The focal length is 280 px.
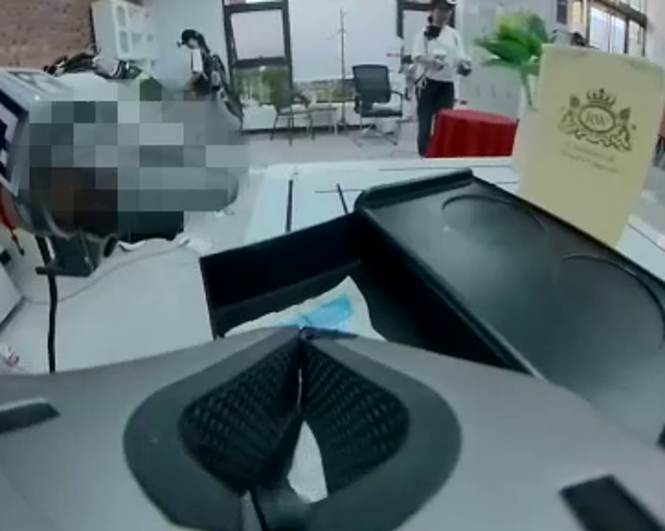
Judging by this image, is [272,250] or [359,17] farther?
[359,17]

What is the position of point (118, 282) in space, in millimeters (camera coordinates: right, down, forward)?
(-1298, 174, 1455)

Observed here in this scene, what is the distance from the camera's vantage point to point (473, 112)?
162.3 cm

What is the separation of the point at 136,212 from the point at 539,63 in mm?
544

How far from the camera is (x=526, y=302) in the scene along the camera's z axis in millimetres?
149

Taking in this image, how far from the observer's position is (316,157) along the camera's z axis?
2.967 m

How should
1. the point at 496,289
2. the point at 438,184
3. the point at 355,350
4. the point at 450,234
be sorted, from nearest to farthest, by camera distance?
the point at 355,350 → the point at 496,289 → the point at 450,234 → the point at 438,184

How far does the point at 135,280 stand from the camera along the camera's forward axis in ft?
4.889

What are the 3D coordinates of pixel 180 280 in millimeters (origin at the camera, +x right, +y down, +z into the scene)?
(-897, 124, 1547)

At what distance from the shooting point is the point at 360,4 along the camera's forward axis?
2.692m

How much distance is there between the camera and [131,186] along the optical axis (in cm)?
13.8

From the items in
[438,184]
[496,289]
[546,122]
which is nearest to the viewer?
[496,289]

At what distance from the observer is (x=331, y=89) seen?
11.254 ft

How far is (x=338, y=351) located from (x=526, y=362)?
9.1 cm

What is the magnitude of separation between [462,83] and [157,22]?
4.413m

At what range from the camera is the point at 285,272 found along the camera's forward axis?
23.3 centimetres

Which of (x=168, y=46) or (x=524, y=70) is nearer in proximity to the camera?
(x=524, y=70)

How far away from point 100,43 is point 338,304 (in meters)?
3.545

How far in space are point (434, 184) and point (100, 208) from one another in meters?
0.272

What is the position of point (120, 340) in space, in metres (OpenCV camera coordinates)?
(-1.027, 0.438, 1.186)

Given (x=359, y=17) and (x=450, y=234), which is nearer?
(x=450, y=234)

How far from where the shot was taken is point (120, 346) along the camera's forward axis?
1169 millimetres

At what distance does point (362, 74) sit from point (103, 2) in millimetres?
3119
